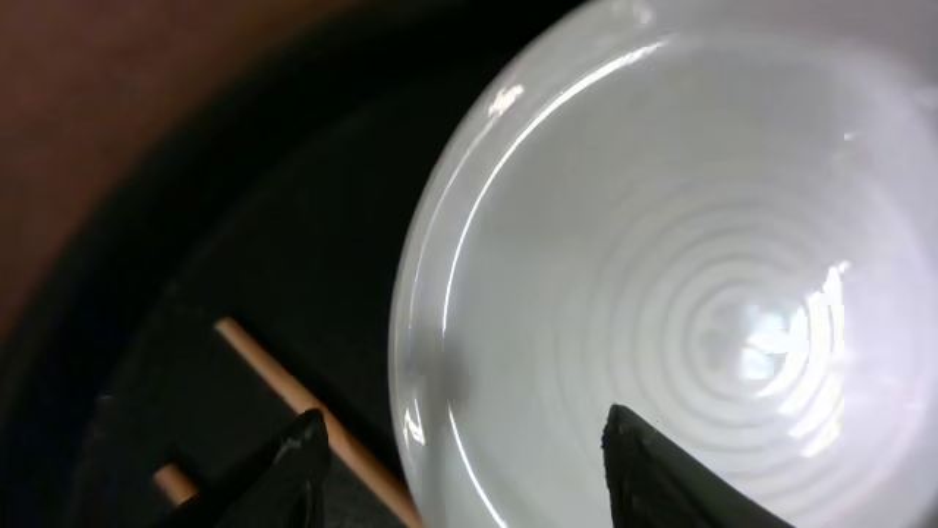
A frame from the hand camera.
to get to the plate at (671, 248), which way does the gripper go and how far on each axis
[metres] The fingertips will meet the plate at (671, 248) after a gripper-frame move of 0.055 metres right, 0.020 metres up and 0.046 metres forward.
